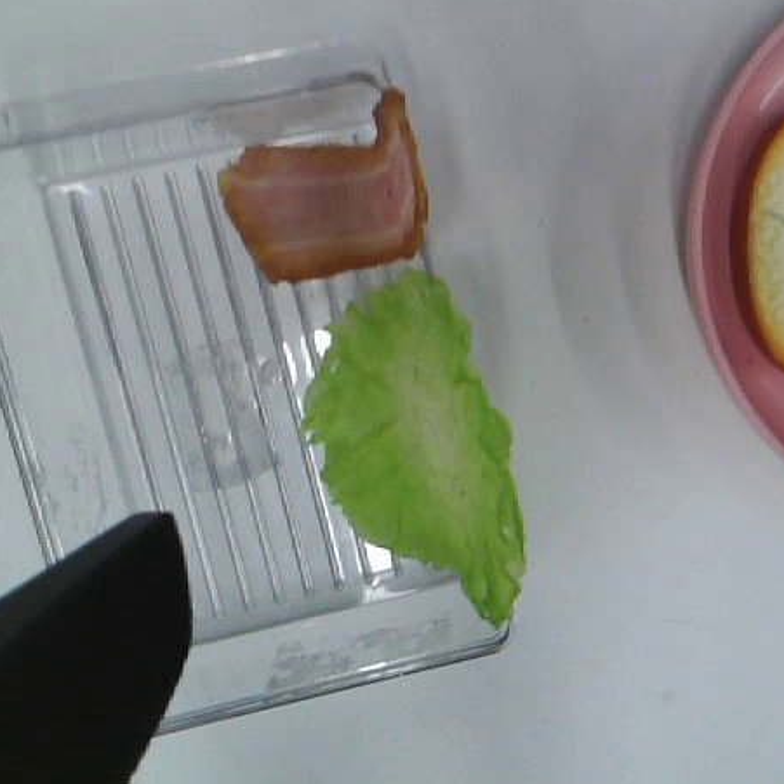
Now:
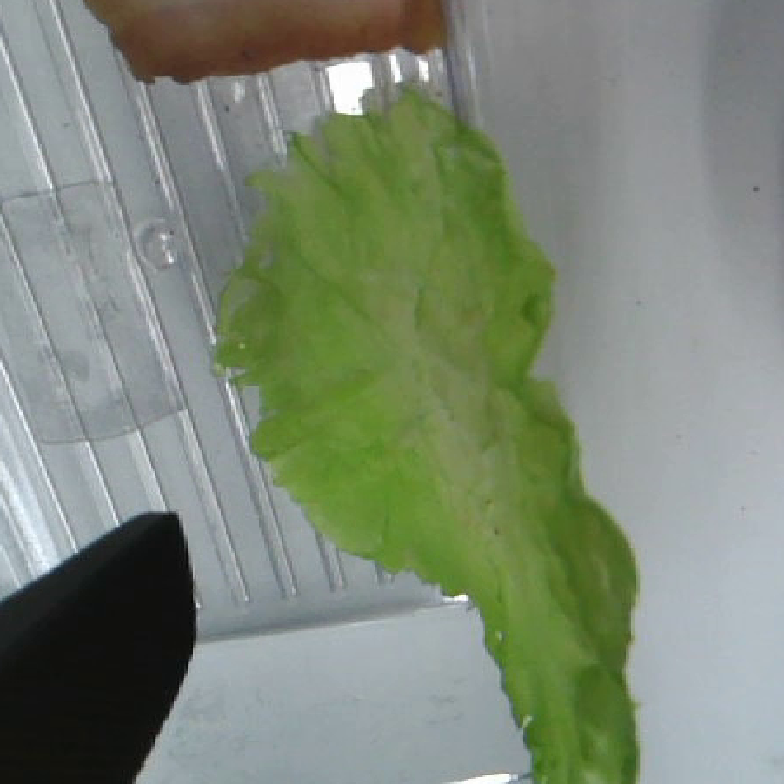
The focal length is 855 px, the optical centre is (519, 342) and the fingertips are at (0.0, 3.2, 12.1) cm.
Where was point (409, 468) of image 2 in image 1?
[411, 478]
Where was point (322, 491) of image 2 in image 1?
[360, 505]
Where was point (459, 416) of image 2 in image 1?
[438, 431]
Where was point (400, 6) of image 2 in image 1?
[401, 239]
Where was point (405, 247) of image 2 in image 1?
[407, 343]
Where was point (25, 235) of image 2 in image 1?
[199, 369]
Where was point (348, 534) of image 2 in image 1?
[376, 533]
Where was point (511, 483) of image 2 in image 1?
[468, 463]
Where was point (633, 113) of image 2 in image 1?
[517, 285]
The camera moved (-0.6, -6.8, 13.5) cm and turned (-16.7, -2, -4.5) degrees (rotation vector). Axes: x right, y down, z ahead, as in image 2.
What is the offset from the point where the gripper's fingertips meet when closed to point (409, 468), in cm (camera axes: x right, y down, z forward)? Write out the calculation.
Same point in image 1: (411, 478)
Lens distortion: small
With the camera's turn undone = (411, 478) rotated by (16.7, 2, 4.5) degrees = (441, 219)
Shift in y = 219 - 468 = -249 px
Pixels from centre = 219 - 342 = -123 px
Depth = (focal length · move down - pixels from centre · move ahead) / shift = (855 · (-6.8) - (-123) · 13.5) / (-249) = (-5814 - (-1660.5)) / (-249) = -4153.5 / (-249) = 16.7 cm
Right of the camera = (x - centre x) · depth / focal length = (409 - 519) · 16.7 / 855 = -2.1 cm
Down from the camera = (y - centre y) · depth / focal length = (468 - 342) · 16.7 / 855 = 2.5 cm
From the fingertips = (right, down, depth) - fingertips = (-2.1, 2.5, 16.7) - (0.0, 3.2, 12.1) = (-2.1, -0.7, 4.6) cm
Would closing now pinch that exact spot? no
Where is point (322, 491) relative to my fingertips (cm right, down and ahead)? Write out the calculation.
Same point in image 1: (360, 505)
Lens distortion: small
With the camera's turn undone = (360, 505) rotated by (16.7, 2, 4.5) degrees = (390, 242)
Shift in y = 242 - 491 = -249 px
Pixels from centre = 242 - 342 = -100 px
Depth = (focal length · move down - pixels from centre · move ahead) / shift = (855 · (-6.8) - (-100) · 13.5) / (-249) = (-5814 - (-1350)) / (-249) = -4464 / (-249) = 17.9 cm
Right of the camera = (x - centre x) · depth / focal length = (322 - 519) · 17.9 / 855 = -4.1 cm
Down from the camera = (y - centre y) · depth / focal length = (491 - 342) · 17.9 / 855 = 3.1 cm
From the fingertips = (right, down, depth) - fingertips = (-4.1, 3.1, 17.9) - (0.0, 3.2, 12.1) = (-4.1, -0.1, 5.8) cm
Would closing now pinch that exact spot? no
